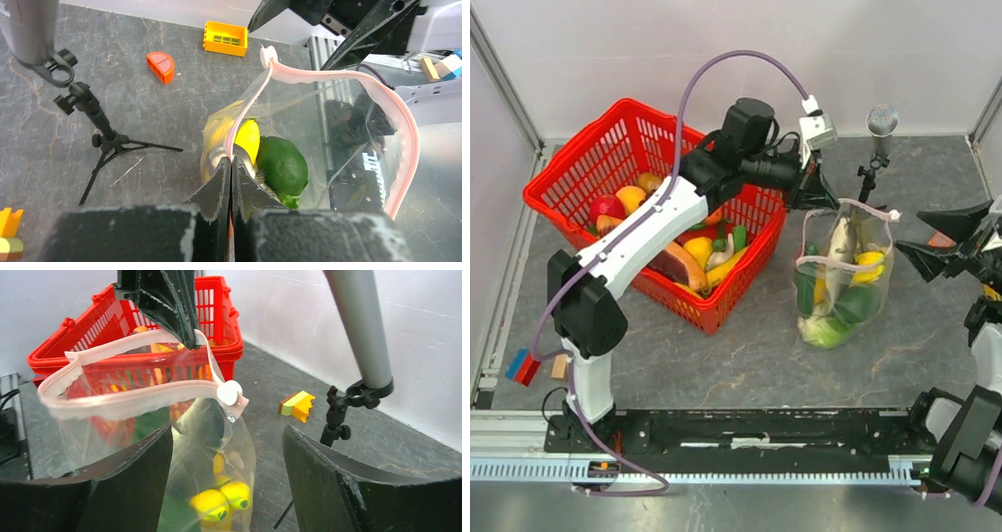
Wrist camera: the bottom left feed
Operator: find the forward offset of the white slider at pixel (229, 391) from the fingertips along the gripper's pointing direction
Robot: Around 0.029 m.
